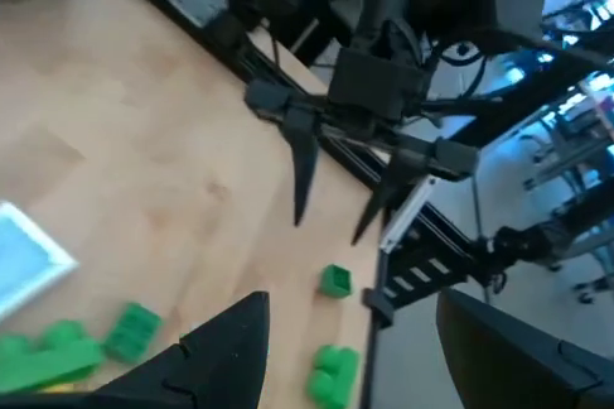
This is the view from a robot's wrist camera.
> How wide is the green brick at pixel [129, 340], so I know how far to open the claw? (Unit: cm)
2.9 cm.
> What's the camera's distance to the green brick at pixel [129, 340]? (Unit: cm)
30.9 cm.
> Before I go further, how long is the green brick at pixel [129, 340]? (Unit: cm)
4.3 cm.
